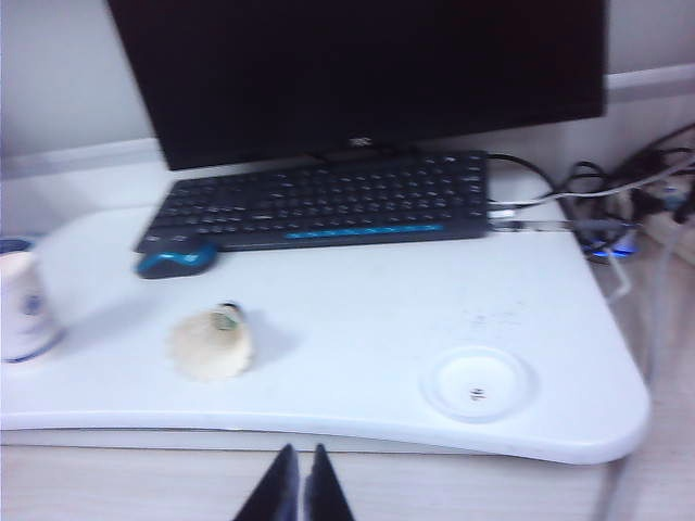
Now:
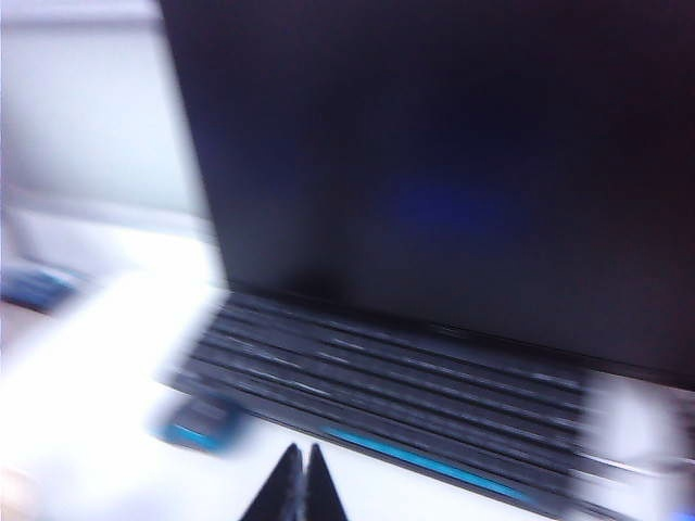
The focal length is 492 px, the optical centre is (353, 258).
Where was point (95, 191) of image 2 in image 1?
[47, 145]
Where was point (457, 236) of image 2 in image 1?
[355, 42]
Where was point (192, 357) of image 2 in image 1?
[162, 228]
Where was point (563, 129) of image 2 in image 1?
out of view
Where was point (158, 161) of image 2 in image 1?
[102, 92]
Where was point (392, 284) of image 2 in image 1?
[317, 112]
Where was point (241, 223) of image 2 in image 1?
[183, 95]
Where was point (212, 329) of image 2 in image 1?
[175, 208]
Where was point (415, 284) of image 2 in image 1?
[335, 104]
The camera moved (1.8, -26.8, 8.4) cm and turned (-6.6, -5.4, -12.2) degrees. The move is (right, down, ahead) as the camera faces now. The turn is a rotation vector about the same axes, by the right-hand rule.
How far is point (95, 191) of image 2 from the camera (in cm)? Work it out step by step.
In image 1: (47, 145)
Lens distortion: small
Corrected for the turn = (47, 145) rotated by (6.6, 5.4, 12.2) degrees = (133, 34)
Disparity in y = 34 - 191 = -157 px
Pixels from centre = 34 - 258 = -224 px
Depth = (focal length * move down - pixels from centre * move ahead) / disparity = (492 * (-26.8) - (-224) * 8.4) / (-157) = (-13185.6 - (-1881.6)) / (-157) = -11304 / (-157) = 72.0 cm
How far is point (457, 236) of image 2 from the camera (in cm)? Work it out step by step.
In image 1: (355, 42)
Lens distortion: small
Corrected for the turn = (355, 42) rotated by (6.6, 5.4, 12.2) degrees = (458, -21)
Disparity in y = -21 - 236 = -257 px
Pixels from centre = -21 - 258 = -279 px
Depth = (focal length * move down - pixels from centre * move ahead) / disparity = (492 * (-26.8) - (-279) * 8.4) / (-257) = (-13185.6 - (-2343.6)) / (-257) = -10842 / (-257) = 42.2 cm
